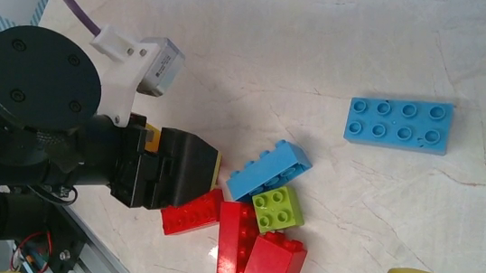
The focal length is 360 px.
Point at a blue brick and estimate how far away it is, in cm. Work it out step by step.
Location: (414, 126)
Endpoints: (395, 147), (401, 100)
Size in pixels = sqrt((401 - 395)^2 + (147 - 100)^2) = 47 px
True size ≈ 3.3 cm
Distance from the camera = focal length * true size / size in pixels = 360 * 3.3 / 47 = 25.3 cm
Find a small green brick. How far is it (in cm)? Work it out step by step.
Location: (277, 208)
Endpoints: (256, 214), (298, 204)
Size in pixels = sqrt((298 - 256)^2 + (214 - 204)^2) = 43 px
True size ≈ 3.5 cm
Distance from the camera = focal length * true size / size in pixels = 360 * 3.5 / 43 = 29.3 cm
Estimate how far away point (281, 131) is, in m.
0.315
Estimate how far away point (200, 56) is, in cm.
38.6
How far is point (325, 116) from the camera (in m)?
0.293
